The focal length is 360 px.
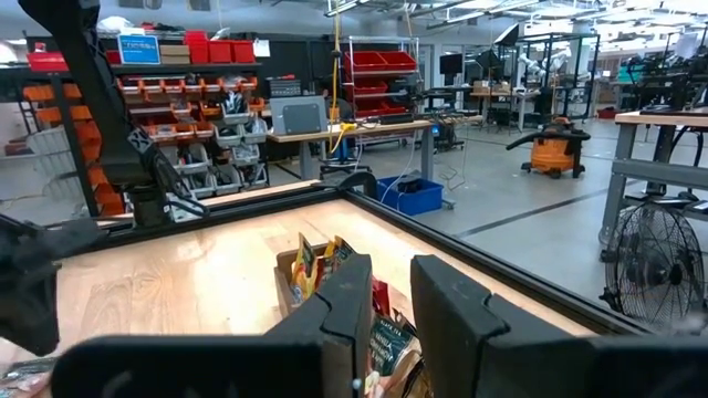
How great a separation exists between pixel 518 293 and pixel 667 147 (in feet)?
8.911

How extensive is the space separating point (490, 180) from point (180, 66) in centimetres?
303.8

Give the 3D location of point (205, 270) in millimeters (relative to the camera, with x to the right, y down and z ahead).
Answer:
(-209, 97, 494)

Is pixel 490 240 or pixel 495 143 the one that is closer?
pixel 490 240

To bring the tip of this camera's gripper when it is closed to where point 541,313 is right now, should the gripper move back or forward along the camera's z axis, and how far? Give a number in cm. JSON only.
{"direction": "forward", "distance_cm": 26.5}

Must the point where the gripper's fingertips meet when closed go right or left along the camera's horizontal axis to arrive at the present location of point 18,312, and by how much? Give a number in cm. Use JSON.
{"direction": "left", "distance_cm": 29.0}

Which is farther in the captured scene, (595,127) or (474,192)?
(595,127)

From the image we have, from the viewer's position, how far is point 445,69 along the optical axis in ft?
15.468

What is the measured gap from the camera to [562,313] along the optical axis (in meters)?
0.370

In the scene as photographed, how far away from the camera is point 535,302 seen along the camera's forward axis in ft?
1.289

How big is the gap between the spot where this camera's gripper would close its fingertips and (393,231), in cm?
49.1

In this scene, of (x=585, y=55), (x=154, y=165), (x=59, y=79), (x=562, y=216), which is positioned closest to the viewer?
(x=154, y=165)

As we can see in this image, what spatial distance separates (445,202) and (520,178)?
1189mm

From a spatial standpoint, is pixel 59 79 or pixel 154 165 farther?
pixel 59 79

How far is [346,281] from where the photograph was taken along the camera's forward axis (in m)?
0.079

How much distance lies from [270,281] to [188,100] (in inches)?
75.72

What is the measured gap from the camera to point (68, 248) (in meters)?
0.278

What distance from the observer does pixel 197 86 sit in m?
1.968

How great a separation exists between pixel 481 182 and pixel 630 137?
156.8cm

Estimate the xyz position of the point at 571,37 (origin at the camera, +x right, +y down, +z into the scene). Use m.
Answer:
(2.677, -2.031, 4.409)

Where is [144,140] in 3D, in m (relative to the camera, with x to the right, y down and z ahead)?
(-0.332, -0.093, 0.557)

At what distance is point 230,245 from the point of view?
57.1cm

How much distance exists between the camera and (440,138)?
4479mm

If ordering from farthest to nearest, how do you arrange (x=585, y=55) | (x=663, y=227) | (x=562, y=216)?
(x=585, y=55)
(x=562, y=216)
(x=663, y=227)

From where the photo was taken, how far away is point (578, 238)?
2.419 m

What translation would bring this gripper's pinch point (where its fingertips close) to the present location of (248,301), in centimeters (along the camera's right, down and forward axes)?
(-13.7, 10.0, 30.9)

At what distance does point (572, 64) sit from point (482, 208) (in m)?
2.890
